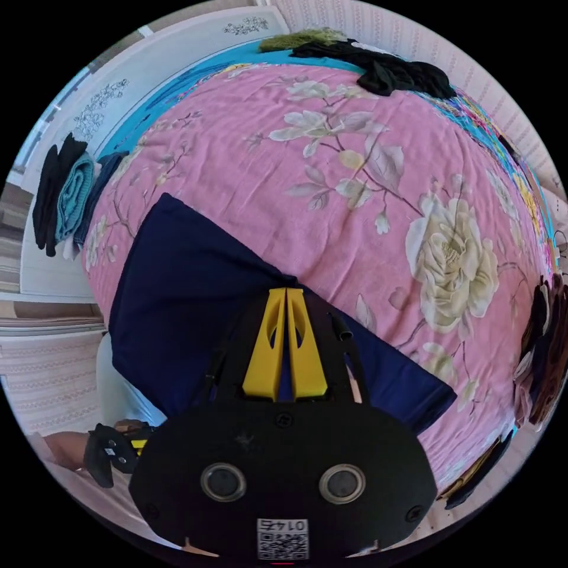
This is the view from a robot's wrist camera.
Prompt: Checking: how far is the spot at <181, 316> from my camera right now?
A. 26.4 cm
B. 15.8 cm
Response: B. 15.8 cm

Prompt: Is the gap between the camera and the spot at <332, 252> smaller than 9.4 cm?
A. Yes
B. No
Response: B. No

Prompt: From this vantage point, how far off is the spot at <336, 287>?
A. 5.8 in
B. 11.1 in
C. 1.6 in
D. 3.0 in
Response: A. 5.8 in

